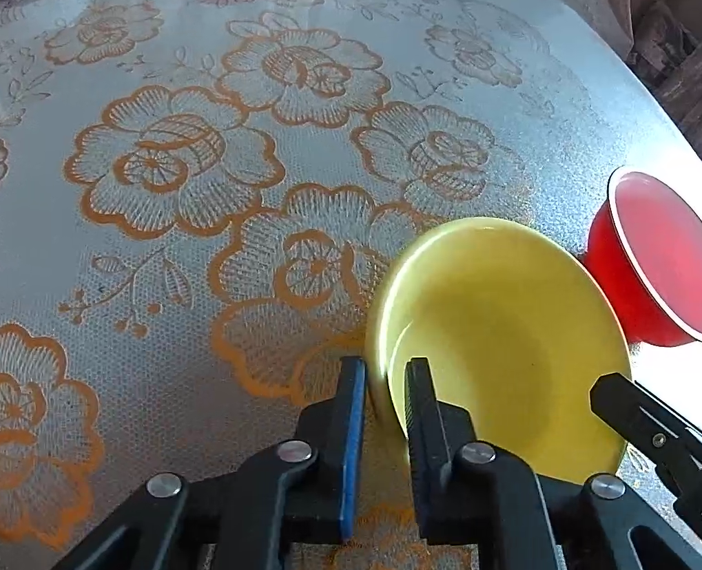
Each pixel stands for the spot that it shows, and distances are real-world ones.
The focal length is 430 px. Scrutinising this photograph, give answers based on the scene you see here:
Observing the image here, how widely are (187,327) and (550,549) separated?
143 mm

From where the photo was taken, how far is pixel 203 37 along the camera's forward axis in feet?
0.791

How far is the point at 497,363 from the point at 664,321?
0.276ft

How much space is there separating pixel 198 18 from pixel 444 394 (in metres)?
0.294

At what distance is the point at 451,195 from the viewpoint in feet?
0.729

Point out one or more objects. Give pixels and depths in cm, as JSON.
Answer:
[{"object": "table", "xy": [145, 259], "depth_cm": 16.4}, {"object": "red plastic bowl", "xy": [669, 259], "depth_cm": 20.8}, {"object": "yellow bowl", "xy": [510, 342], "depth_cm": 17.6}]

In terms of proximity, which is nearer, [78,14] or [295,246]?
[295,246]

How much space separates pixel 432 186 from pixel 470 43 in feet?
0.654

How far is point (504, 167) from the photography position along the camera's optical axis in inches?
9.68

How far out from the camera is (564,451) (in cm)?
14.8

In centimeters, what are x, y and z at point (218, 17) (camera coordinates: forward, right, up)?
(25.6, -10.2, 19.4)

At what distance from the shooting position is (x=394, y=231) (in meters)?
0.201

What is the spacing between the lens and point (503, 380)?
17.2cm

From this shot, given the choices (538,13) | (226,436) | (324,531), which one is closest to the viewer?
(324,531)

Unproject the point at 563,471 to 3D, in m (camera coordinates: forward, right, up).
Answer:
(0.142, 0.083, -0.076)

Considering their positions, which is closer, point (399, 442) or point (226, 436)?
point (399, 442)

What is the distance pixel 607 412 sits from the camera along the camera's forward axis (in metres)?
0.135

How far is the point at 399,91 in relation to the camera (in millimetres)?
257
